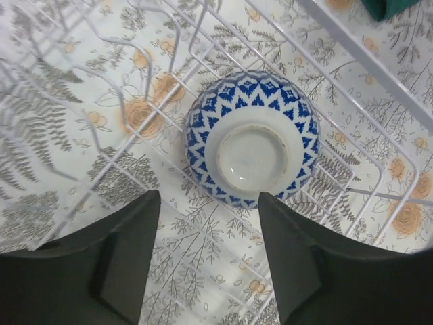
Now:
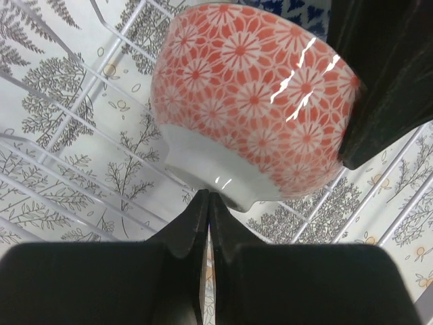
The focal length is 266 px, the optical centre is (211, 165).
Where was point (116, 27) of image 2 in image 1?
[88, 172]
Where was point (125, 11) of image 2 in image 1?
[97, 161]
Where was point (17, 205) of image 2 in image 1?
out of view
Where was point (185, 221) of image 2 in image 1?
on the gripper
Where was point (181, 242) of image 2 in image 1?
on the gripper
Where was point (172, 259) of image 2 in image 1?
on the gripper
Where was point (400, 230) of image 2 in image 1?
out of view
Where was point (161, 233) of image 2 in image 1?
on the gripper
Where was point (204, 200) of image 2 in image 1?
on the gripper
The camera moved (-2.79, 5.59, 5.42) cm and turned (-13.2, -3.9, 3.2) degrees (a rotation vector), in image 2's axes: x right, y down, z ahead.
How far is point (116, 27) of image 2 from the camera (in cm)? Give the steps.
Same point in image 1: (88, 172)
Lens distortion: small
With the camera's turn undone = (88, 172) rotated by (13.2, 3.9, -3.2) degrees = (106, 117)
Shift in y = 117 − 27 = 90 px
Pixels from centre = 117 − 165 = -48 px
Depth = (focal length × move down − pixels from centre × move ahead) / shift = (266 × 5.59 − (-48) × 5.42) / 90 = (1486.94 − (-260.16)) / 90 = 1747.1 / 90 = 19.4 cm
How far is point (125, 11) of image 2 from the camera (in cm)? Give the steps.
Same point in image 1: (97, 161)
Lens distortion: small
With the camera's turn undone = (97, 161) rotated by (13.2, 3.9, -3.2) degrees = (113, 105)
Shift in y = 105 − 11 = 94 px
Pixels from centre = 105 − 165 = -60 px
Depth = (focal length × move down − pixels from centre × move ahead) / shift = (266 × 5.59 − (-60) × 5.42) / 94 = (1486.94 − (-325.2)) / 94 = 1812.14 / 94 = 19.3 cm
